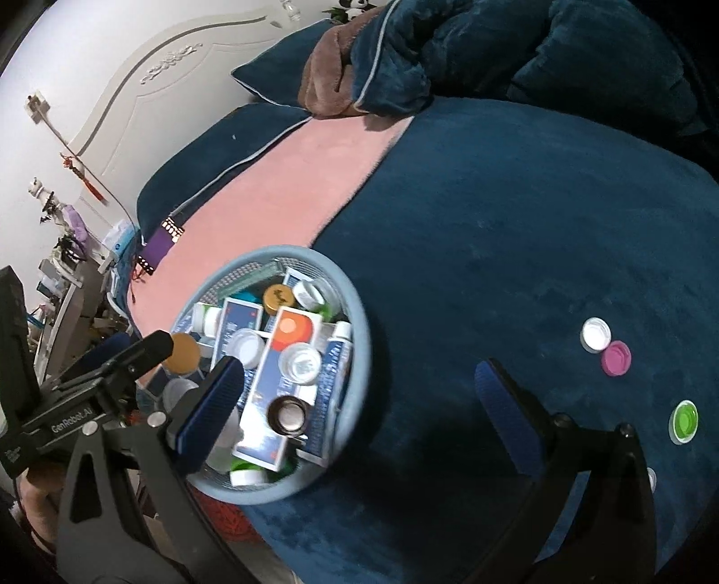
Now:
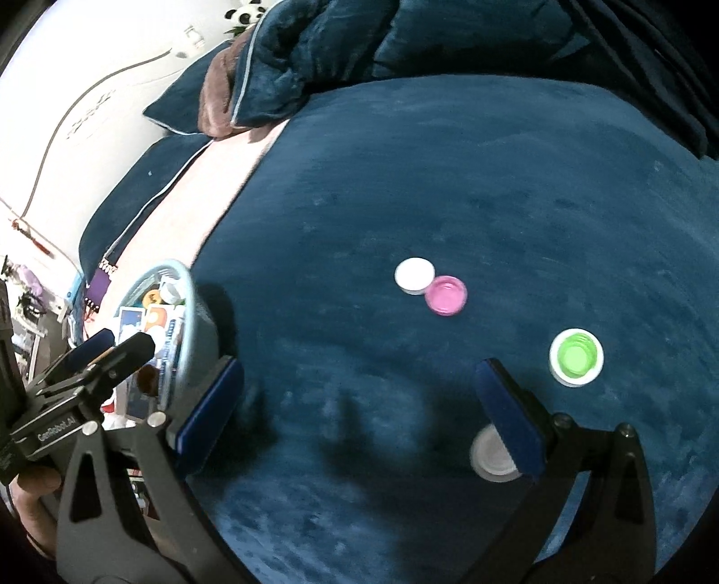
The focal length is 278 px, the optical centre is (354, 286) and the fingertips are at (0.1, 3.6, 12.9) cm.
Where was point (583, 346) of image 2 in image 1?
[689, 414]
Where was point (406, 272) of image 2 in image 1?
[590, 330]
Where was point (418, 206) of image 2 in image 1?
[588, 262]
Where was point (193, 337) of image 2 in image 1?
[368, 367]
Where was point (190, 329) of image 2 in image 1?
[365, 357]
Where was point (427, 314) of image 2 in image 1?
[600, 373]
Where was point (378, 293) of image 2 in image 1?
[561, 345]
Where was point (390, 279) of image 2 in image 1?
[572, 333]
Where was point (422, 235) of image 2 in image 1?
[593, 293]
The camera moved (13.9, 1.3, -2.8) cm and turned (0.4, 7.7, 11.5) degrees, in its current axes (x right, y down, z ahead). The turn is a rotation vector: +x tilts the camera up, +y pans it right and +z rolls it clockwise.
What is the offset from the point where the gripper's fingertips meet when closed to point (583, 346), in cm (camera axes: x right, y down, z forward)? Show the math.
Match in image 1: (689, 414)
Lens distortion: too large to triangulate
Depth ≈ 13.3 cm
Right of the camera ≈ 15.2 cm
Down from the camera ≈ 3.9 cm
From the fingertips = (right, down, depth) - fingertips = (15.2, 3.9, 13.3) - (0.1, 3.6, 12.9) = (15.1, 0.3, 0.4) cm
Between the fingers? no
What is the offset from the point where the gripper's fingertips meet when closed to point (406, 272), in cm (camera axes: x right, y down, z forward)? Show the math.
Match in image 1: (590, 330)
Lens distortion: too large to triangulate
Depth ≈ 22.5 cm
Right of the camera = (x - centre x) × depth / focal length = (406 - 354) × 22.5 / 278 = 4.2 cm
Down from the camera = (y - centre y) × depth / focal length = (272 - 286) × 22.5 / 278 = -1.1 cm
From the fingertips = (right, down, depth) - fingertips = (4.2, -1.1, 22.5) - (0.1, 3.6, 12.9) = (4.1, -4.7, 9.6) cm
Between the fingers? no
